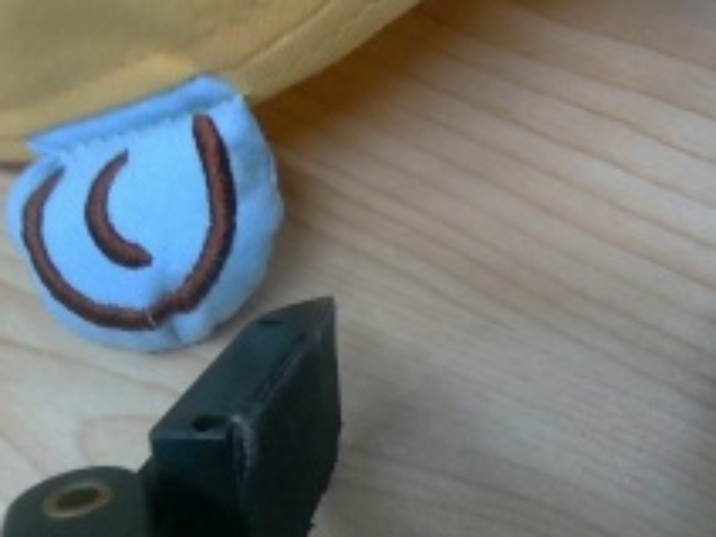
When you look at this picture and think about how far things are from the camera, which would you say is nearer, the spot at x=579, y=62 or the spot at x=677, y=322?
The spot at x=677, y=322.
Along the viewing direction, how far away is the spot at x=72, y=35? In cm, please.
11.0 cm.
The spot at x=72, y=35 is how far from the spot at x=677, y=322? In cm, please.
9.6 cm.
